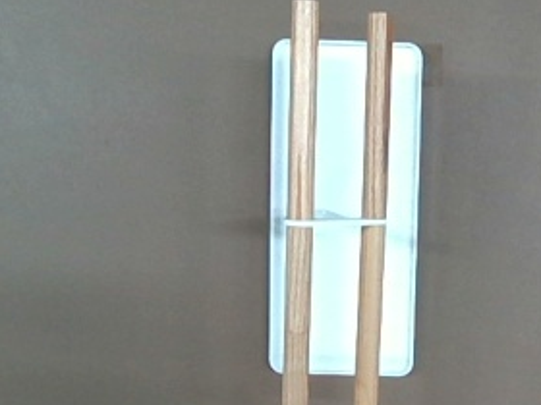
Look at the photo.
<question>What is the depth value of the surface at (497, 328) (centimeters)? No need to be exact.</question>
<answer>Roughly 53 centimeters.</answer>
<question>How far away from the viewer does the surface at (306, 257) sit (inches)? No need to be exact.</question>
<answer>Depth: 17 inches.</answer>
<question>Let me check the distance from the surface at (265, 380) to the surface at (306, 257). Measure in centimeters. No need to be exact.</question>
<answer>Around 17 centimeters, point to point.</answer>
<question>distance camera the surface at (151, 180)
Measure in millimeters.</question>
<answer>Around 565 millimeters.</answer>
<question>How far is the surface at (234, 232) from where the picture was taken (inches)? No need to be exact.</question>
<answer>I'd estimate 22 inches.</answer>
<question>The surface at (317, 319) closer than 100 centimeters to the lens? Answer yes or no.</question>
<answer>Yes</answer>
